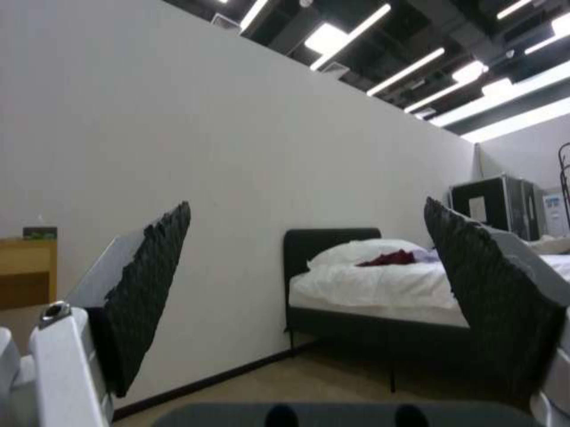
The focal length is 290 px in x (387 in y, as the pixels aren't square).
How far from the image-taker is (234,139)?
229.3 centimetres

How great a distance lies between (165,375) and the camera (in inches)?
71.94

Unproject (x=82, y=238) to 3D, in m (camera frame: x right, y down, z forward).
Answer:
(-1.156, 0.101, 1.640)

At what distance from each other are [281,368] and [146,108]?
1668 millimetres

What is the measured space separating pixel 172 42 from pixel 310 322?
1.84m

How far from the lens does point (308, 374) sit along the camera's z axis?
2.02 m

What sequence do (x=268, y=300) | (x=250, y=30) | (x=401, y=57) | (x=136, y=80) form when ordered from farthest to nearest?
1. (x=401, y=57)
2. (x=250, y=30)
3. (x=268, y=300)
4. (x=136, y=80)

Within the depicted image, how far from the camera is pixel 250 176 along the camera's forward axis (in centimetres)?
234.7

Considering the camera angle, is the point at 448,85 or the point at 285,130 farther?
the point at 448,85

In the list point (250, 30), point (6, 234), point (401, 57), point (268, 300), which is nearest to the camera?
point (6, 234)

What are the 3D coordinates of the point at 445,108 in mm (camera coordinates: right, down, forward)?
(3843, -1922, 6989)

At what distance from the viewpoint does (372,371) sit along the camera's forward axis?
1916mm

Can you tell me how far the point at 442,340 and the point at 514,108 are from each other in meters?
6.05

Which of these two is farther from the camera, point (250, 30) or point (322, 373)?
point (250, 30)

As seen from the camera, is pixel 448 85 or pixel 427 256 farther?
pixel 448 85

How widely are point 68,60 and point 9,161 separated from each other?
1.722 ft

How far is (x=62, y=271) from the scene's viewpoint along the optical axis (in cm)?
156.9

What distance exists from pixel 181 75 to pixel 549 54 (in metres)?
6.96

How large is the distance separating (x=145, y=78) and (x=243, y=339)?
1538 mm

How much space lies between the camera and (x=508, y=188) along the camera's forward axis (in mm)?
3959

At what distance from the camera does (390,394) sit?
1613 millimetres

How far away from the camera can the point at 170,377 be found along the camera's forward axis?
1.84m

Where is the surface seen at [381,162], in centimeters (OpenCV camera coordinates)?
(113.9, -46.9, 346.2)
